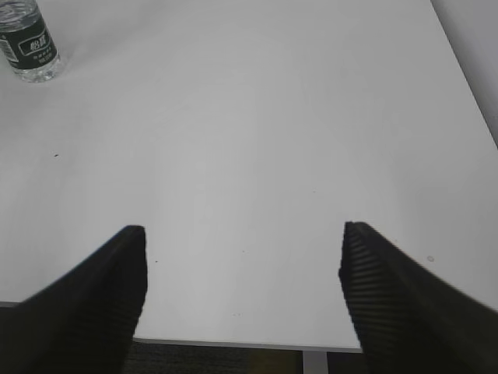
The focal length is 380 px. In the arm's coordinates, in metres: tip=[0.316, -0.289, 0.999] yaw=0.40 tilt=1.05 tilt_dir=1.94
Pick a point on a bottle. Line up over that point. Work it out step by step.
Bottle: at (28, 40)
Going straight down, the gripper lands at: (225, 373)
Gap right in the image ≈ -0.233 m
Gap up in the image ≈ 0.332 m
Image right, in the arm's axes = (cos(yaw), sin(yaw)) = (cos(0.40), sin(0.40)) = (0.921, 0.389)
Image up, in the arm's axes = (-sin(yaw), cos(yaw)) = (-0.389, 0.921)
Move = gap right × image right + gap up × image up = -0.233 × (0.921, 0.389) + 0.332 × (-0.389, 0.921) = (-0.344, 0.215) m
New position = tip + move = (0.316, -0.289) + (-0.344, 0.215) = (-0.028, -0.074) m
Length of the move = √((-0.344)² + 0.215²) = 0.406 m
Lined up before moving (within 0.02 m)? 0.406 ≥ 0.02, so no
